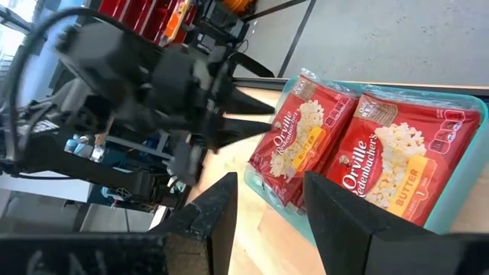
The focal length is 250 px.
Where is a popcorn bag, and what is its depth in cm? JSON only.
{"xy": [406, 140], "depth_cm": 23.3}
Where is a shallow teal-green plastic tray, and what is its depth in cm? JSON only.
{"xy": [474, 160], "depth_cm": 18.7}
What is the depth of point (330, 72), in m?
1.59
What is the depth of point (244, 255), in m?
0.43
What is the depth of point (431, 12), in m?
1.19
